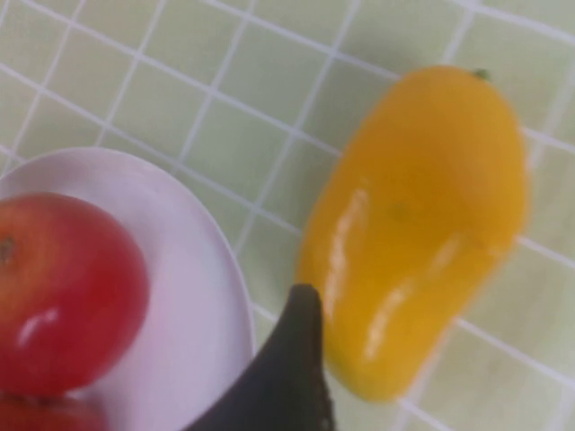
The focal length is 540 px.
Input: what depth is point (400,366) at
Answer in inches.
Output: 7.3 inches.
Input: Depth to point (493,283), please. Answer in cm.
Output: 22.9 centimeters.
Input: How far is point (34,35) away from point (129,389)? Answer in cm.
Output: 22.0 centimeters.
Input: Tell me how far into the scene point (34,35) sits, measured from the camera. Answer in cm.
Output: 33.6 centimeters.
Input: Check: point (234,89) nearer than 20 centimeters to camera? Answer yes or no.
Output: No.
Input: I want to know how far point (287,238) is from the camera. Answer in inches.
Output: 10.4 inches.
